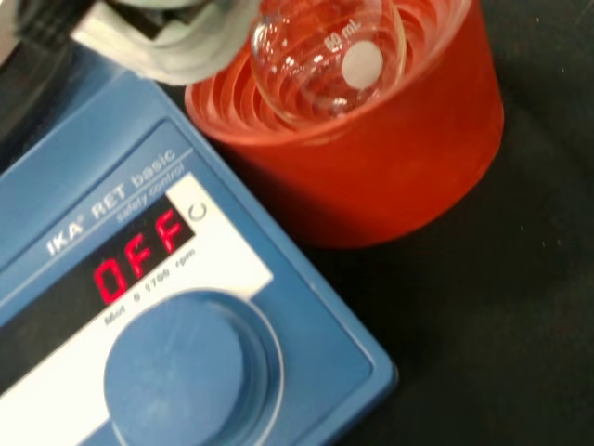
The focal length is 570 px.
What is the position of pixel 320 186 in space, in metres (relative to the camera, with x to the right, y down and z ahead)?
(0.006, -0.011, 0.161)

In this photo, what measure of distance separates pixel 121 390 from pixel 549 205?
12.3 cm

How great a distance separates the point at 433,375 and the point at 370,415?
0.063 feet

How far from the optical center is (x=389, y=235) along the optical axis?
0.18 metres

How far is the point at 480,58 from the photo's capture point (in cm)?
16.1

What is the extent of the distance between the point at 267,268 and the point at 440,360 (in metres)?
0.05

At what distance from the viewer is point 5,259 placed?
155 mm

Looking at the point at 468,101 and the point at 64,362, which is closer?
the point at 64,362

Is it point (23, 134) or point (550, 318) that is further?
point (23, 134)

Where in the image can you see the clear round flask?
(327, 51)

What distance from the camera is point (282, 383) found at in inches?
4.90

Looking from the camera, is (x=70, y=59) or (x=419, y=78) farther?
(x=70, y=59)

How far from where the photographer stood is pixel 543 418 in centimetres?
13.1

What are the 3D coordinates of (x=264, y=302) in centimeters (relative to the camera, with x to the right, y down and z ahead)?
(-0.8, 1.8, 13.2)

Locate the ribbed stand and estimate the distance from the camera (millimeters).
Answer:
(371,150), 151 millimeters

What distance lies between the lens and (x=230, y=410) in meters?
0.11

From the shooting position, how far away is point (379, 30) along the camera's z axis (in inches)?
6.49

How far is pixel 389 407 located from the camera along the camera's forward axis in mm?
147

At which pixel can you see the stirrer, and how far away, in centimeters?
[159, 325], 12.2 centimeters

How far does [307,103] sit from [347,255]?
0.05 m
